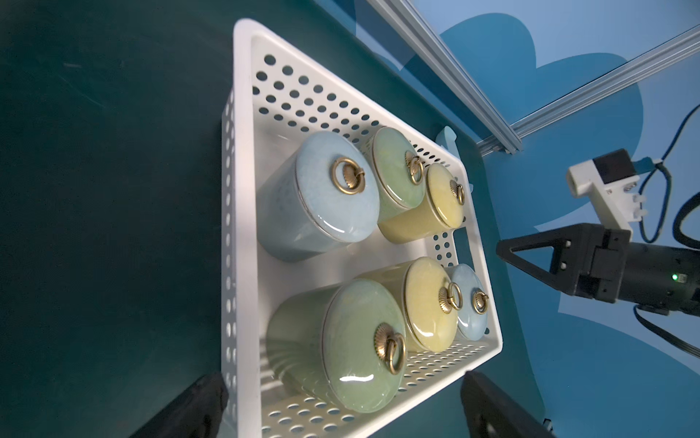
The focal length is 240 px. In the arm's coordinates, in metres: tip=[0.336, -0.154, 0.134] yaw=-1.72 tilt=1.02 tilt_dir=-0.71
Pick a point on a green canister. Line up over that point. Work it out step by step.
Green canister: pixel (336, 341)
Where the gripper would land: (237, 354)
Gap right in the image ≈ 0.024 m
Gap up in the image ≈ 0.011 m
Image right, in the arm's axes = (cos(yaw), sin(yaw)) = (cos(-1.72), sin(-1.72)) = (-0.149, -0.989)
Image up, in the arm's axes = (-sin(yaw), cos(yaw)) = (0.989, -0.149)
Move = gap right × image right + gap up × image up = 0.024 × (-0.149, -0.989) + 0.011 × (0.989, -0.149) = (0.007, -0.025) m
Target = tip + move = (0.336, -0.154) + (0.007, -0.025) = (0.343, -0.179) m
Length of the move = √(0.007² + (-0.025)²) = 0.026 m
Lined up to begin with (within 0.02 m)? 0.026 ≥ 0.02, so no
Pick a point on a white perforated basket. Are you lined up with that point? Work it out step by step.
White perforated basket: pixel (292, 99)
Where the gripper would land: (237, 354)
Gap right in the image ≈ 0.003 m
Gap up in the image ≈ 0.193 m
Image right, in the arm's axes = (cos(yaw), sin(yaw)) = (cos(-1.72), sin(-1.72)) = (-0.149, -0.989)
Image up, in the arm's axes = (-sin(yaw), cos(yaw)) = (0.989, -0.149)
Move = gap right × image right + gap up × image up = 0.003 × (-0.149, -0.989) + 0.193 × (0.989, -0.149) = (0.190, -0.032) m
Target = tip + move = (0.336, -0.154) + (0.190, -0.032) = (0.526, -0.186) m
Length of the move = √(0.190² + (-0.032)²) = 0.193 m
Lined up (within 0.02 m)? 0.193 ≥ 0.02, so no
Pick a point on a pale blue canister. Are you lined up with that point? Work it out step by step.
Pale blue canister: pixel (317, 199)
Where the gripper would land: (237, 354)
Gap right in the image ≈ 0.006 m
Gap up in the image ≈ 0.086 m
Image right, in the arm's axes = (cos(yaw), sin(yaw)) = (cos(-1.72), sin(-1.72)) = (-0.149, -0.989)
Image up, in the arm's axes = (-sin(yaw), cos(yaw)) = (0.989, -0.149)
Move = gap right × image right + gap up × image up = 0.006 × (-0.149, -0.989) + 0.086 × (0.989, -0.149) = (0.084, -0.019) m
Target = tip + move = (0.336, -0.154) + (0.084, -0.019) = (0.420, -0.173) m
Length of the move = √(0.084² + (-0.019)²) = 0.086 m
Lined up (within 0.02 m)? 0.086 ≥ 0.02, so no
